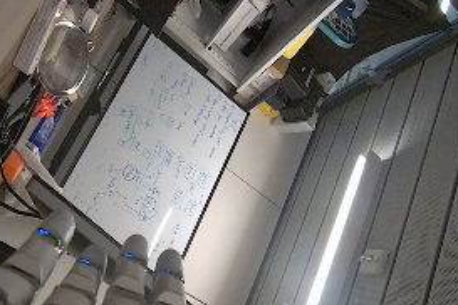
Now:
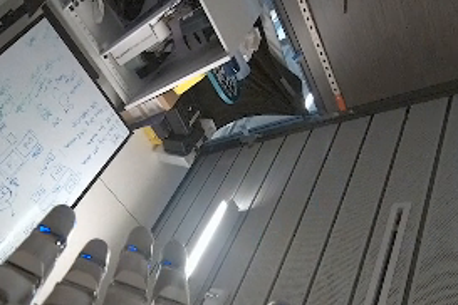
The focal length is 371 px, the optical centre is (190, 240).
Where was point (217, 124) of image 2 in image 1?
[336, 75]
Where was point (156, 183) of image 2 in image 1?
[281, 156]
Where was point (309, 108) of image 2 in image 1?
[450, 17]
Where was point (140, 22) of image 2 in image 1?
[237, 1]
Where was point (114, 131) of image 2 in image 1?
[232, 117]
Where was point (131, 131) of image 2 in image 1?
[248, 112]
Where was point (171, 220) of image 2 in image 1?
[304, 190]
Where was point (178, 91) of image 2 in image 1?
[289, 55]
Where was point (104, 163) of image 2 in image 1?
[228, 151]
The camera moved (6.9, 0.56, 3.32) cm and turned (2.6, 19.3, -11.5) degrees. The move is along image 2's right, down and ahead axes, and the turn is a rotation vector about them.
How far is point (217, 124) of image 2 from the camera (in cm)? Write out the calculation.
Same point in image 1: (336, 75)
Lens distortion: small, but non-square pixels can throw off triangulation
Estimated depth ≈ 259.8 cm
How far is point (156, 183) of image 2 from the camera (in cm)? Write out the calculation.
Same point in image 1: (281, 156)
Lens distortion: small, but non-square pixels can throw off triangulation
Estimated depth ≈ 269.6 cm
